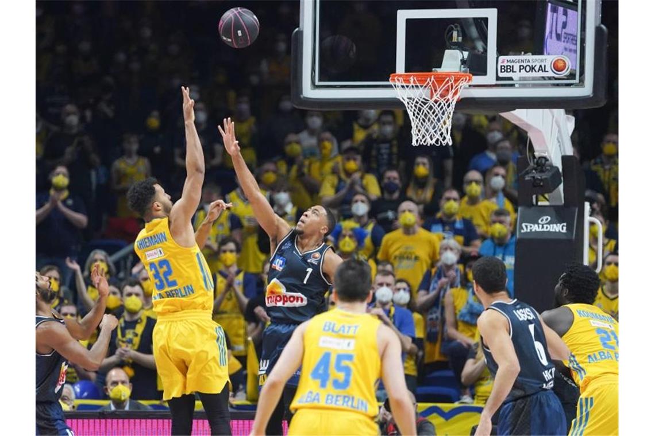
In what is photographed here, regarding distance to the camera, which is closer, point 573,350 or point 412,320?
point 573,350

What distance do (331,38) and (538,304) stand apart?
3540 mm

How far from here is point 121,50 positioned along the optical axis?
1225 inches

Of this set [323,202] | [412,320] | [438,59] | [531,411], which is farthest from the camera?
[323,202]

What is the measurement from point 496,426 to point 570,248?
1.88 meters

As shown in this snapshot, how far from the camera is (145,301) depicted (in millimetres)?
23484

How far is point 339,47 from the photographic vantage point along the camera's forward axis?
70.0 feet

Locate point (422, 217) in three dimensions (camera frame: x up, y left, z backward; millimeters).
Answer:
(10, -1062, -25781)

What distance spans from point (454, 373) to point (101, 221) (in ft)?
22.4

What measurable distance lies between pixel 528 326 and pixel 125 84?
16.7 metres

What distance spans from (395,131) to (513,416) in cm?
1297

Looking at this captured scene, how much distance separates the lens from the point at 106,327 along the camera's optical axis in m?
15.4

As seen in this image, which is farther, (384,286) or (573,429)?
(384,286)

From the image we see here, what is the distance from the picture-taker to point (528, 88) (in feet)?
57.9

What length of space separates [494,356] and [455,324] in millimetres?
8811

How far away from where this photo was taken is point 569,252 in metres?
19.1

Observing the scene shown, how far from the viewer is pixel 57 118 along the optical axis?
30.3m

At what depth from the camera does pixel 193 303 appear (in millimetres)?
15719

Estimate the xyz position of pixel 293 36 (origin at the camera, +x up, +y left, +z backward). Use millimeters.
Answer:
(1435, 265, -18219)

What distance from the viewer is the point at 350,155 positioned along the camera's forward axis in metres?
27.0

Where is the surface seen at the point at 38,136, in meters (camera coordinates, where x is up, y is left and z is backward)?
(1.05, 3.71, -29.70)

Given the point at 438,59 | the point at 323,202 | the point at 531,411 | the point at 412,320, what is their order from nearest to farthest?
the point at 531,411
the point at 438,59
the point at 412,320
the point at 323,202

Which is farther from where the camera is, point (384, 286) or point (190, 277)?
point (384, 286)
